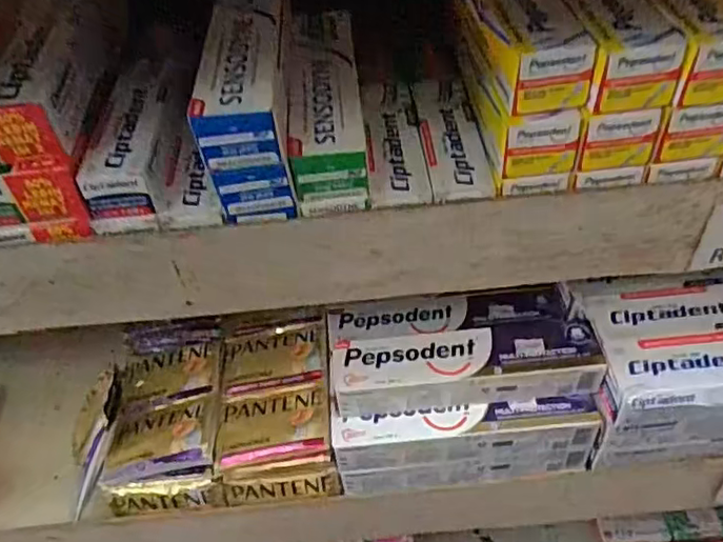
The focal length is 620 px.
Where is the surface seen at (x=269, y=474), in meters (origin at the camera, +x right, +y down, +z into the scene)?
(-0.073, 0.163, 0.497)

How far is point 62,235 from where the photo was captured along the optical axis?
38.0 centimetres

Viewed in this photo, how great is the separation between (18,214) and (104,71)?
0.392ft

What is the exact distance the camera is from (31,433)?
610 mm

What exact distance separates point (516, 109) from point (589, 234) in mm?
108

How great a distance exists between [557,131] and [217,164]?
19.2cm

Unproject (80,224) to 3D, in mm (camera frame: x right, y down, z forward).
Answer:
(-169, -28, 377)

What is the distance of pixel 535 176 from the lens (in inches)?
14.60

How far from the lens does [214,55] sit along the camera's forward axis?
1.201 feet

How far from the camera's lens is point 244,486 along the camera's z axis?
50.9 centimetres

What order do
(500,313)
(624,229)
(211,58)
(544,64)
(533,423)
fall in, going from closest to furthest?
(544,64)
(211,58)
(624,229)
(533,423)
(500,313)

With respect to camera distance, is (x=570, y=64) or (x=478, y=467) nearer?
(x=570, y=64)

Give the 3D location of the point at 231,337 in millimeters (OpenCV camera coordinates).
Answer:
(-119, 61, 568)

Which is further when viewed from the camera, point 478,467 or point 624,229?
point 478,467

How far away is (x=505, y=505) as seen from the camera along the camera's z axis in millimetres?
586

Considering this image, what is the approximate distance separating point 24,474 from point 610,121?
58.8cm

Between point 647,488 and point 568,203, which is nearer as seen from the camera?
point 568,203

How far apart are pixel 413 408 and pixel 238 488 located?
0.16 metres

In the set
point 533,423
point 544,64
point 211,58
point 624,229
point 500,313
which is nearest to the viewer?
point 544,64

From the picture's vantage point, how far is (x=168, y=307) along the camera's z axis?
0.42m

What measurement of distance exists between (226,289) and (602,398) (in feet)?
0.94

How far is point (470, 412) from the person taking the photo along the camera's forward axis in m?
0.47

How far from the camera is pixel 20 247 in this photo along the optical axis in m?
0.39
